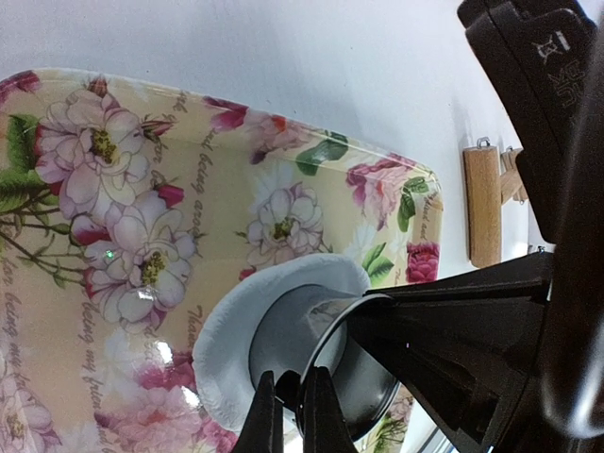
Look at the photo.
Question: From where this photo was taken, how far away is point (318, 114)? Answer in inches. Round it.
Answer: 5 inches

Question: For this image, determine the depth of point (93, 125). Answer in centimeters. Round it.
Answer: 7 centimeters

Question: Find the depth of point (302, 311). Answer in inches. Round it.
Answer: 4 inches

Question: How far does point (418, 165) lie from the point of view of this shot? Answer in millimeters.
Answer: 155 millimeters

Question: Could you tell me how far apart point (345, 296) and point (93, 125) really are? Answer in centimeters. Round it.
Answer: 10 centimeters

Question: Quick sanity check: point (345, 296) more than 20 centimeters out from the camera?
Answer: no

